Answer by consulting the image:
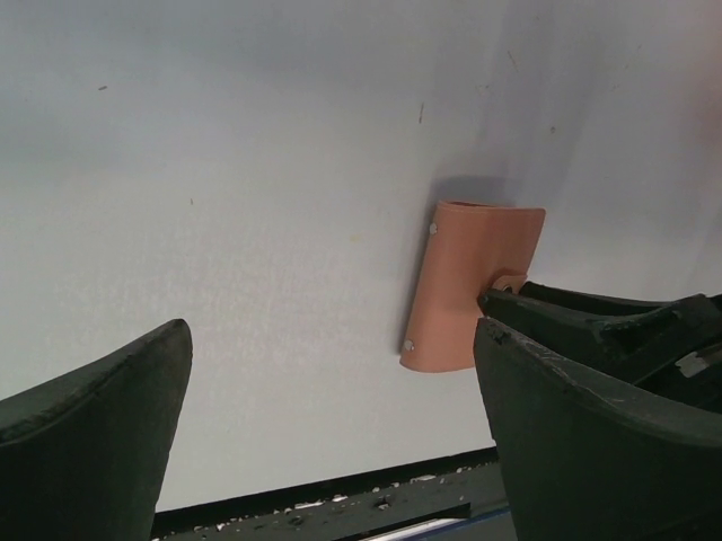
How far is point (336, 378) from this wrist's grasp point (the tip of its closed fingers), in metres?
0.152

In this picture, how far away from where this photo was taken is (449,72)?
0.260m

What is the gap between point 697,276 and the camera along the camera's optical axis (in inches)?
19.08

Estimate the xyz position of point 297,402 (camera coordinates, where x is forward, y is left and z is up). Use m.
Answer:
(0.284, 0.038, -0.078)

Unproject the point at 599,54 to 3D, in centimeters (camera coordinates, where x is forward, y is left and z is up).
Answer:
(31.2, -15.0, 13.6)

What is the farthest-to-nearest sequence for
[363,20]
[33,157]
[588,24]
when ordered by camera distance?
[588,24] > [363,20] > [33,157]

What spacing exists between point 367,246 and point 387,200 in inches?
1.09

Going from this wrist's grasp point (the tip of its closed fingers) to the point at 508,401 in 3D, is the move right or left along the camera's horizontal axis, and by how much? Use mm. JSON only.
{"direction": "right", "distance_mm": 45}

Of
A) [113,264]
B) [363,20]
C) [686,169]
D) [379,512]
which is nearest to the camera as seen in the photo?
[113,264]

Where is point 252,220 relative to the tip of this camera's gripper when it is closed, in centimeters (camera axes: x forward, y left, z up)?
(8.2, 4.3, 4.2)

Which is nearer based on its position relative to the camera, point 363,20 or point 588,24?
point 363,20

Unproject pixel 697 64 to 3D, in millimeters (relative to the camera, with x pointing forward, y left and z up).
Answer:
(368, -248, 152)

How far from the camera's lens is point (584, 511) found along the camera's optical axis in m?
0.085

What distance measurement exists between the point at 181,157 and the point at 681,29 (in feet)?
1.149

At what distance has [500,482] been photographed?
42.8cm

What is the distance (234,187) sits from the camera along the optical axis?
221 mm

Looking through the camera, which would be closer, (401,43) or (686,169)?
(401,43)

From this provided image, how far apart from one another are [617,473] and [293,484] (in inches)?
10.50

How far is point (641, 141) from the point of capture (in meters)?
0.364

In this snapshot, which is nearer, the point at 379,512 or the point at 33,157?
the point at 33,157

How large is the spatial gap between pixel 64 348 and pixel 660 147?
0.419 m

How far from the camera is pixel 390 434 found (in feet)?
1.103

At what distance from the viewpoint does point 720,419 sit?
7.6cm

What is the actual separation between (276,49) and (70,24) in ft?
0.262

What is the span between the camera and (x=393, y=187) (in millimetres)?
266

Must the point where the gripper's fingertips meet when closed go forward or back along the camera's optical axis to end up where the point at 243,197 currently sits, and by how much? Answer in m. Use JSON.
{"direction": "forward", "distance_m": 0.076}

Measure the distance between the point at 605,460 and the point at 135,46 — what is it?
0.659 ft
